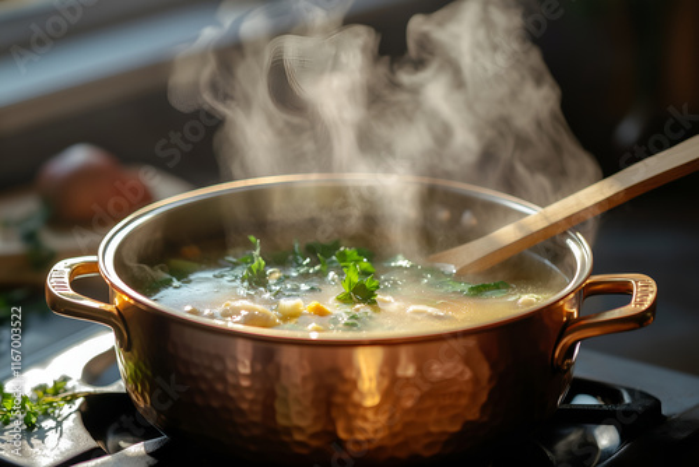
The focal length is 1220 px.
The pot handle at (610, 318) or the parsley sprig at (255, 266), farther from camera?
the parsley sprig
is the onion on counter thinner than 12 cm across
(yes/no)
yes
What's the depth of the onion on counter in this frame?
89.8 cm
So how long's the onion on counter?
8.6 cm
